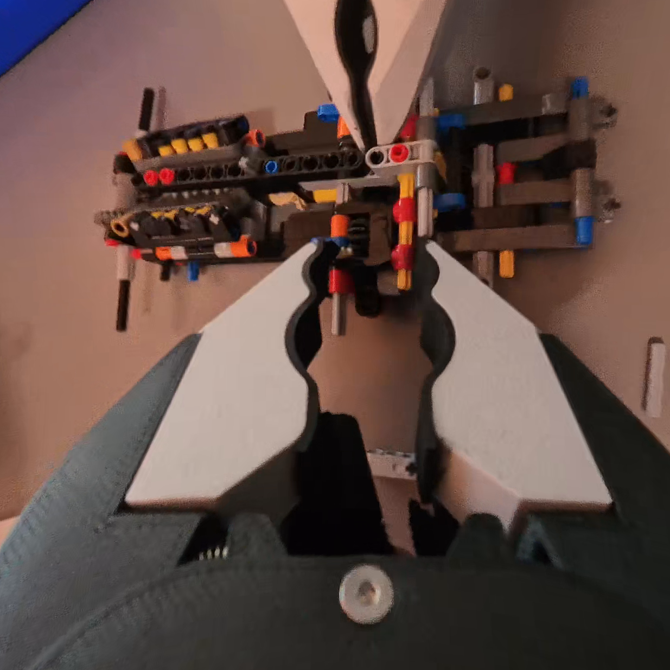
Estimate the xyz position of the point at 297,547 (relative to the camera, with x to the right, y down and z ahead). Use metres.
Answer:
(-0.013, 0.080, 0.181)

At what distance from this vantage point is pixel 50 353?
249 millimetres

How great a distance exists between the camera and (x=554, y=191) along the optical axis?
5.43 inches

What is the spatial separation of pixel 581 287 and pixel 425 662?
5.28 inches

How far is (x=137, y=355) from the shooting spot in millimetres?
225

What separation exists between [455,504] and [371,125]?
0.117 meters

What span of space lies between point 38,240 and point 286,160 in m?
0.177

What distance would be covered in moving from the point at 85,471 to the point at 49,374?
209 mm

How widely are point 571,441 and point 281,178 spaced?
0.131 m

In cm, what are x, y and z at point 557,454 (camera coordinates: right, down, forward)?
(3.5, 1.8, 6.8)

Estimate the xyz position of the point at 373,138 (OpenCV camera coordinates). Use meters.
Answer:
(0.014, -0.068, 0.142)

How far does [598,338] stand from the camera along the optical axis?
0.469ft

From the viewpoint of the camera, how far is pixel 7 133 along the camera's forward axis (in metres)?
0.270

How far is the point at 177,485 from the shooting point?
0.227 ft

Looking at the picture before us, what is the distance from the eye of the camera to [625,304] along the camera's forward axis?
139 millimetres

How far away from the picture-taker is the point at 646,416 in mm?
138

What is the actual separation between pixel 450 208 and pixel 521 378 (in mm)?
79

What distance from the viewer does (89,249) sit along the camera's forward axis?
0.240 metres
